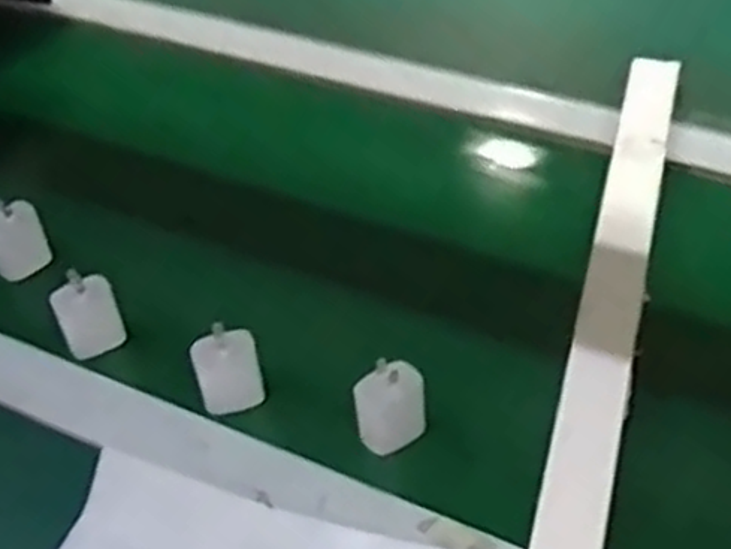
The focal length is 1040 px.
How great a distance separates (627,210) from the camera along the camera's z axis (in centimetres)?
79.1

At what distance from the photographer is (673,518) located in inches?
27.61

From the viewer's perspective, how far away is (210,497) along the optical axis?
0.586 m

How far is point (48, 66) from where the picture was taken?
109.2cm

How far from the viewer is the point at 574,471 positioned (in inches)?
23.38

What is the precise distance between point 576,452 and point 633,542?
0.450ft

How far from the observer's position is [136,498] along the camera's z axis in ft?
1.931

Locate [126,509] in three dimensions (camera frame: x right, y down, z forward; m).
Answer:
(-0.137, 0.135, 0.586)

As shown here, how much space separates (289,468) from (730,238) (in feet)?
1.324

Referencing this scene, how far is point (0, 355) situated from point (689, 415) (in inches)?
19.40

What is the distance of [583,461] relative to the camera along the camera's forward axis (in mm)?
599

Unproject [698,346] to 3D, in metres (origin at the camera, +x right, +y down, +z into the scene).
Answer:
(0.265, 0.059, 0.828)

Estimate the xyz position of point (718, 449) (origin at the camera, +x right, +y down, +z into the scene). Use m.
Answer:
(0.247, 0.123, 0.719)

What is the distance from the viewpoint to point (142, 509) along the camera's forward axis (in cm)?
58.5

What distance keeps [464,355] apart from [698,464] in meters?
0.192

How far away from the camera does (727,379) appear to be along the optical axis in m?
0.819
